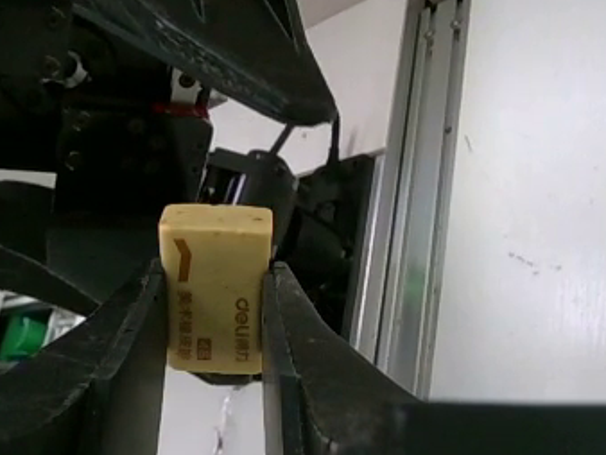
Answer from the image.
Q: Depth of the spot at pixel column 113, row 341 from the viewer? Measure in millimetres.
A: about 96 mm
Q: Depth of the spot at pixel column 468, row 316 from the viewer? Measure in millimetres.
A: about 505 mm
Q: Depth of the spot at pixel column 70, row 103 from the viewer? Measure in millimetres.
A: about 219 mm
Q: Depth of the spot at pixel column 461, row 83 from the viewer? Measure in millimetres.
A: about 602 mm
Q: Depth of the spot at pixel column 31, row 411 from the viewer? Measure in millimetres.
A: about 70 mm
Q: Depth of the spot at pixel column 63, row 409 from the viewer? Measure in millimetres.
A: about 69 mm
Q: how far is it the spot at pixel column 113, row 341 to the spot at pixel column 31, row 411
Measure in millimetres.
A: about 26 mm
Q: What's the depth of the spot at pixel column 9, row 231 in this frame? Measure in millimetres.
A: about 218 mm
